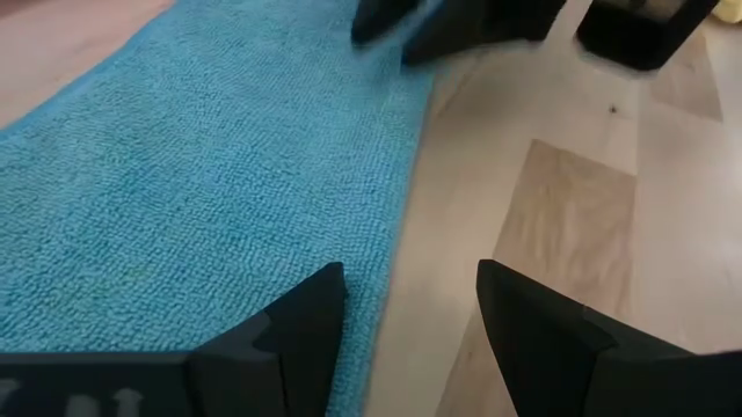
Prompt: How far does the TCP still need to travel forward to reach the level of the light blue microfiber towel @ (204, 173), in centimetres?
Response: About 3.4 centimetres, forward only.

Prompt: The gripper needs to line up with the light blue microfiber towel; what side-to-side move does that take, in centimetres?
Response: 7.1 centimetres left to line up with the light blue microfiber towel.

